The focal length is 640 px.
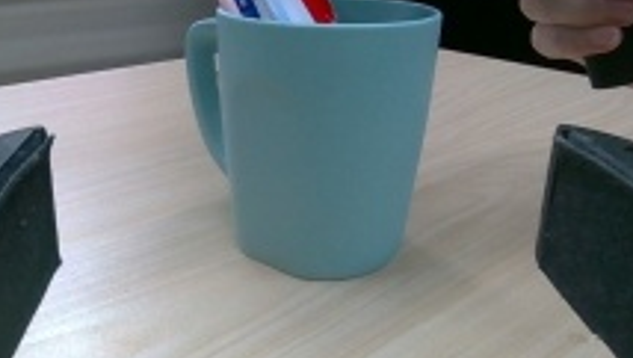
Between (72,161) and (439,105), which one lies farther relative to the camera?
(439,105)

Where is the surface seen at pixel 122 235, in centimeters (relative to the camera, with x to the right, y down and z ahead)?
(-8.7, 2.5, 28.0)

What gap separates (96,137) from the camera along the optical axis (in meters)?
0.393

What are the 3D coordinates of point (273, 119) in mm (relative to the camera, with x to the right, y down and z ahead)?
(-16, -21, 225)

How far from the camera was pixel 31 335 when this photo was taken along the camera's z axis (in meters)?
0.211

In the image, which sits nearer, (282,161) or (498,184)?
(282,161)

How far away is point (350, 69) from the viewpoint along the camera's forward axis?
0.220m

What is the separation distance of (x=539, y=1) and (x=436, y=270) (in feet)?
0.392

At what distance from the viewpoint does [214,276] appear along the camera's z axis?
0.254m

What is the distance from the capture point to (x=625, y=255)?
3.31 inches

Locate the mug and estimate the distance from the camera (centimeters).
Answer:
(326, 134), 23.0 centimeters

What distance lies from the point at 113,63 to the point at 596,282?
63.80 inches

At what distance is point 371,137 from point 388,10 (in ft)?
0.215

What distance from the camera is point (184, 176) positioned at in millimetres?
345

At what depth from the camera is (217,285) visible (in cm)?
24.8

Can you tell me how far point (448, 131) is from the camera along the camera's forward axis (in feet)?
1.427

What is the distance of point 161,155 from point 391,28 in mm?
194

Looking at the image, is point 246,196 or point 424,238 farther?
point 424,238
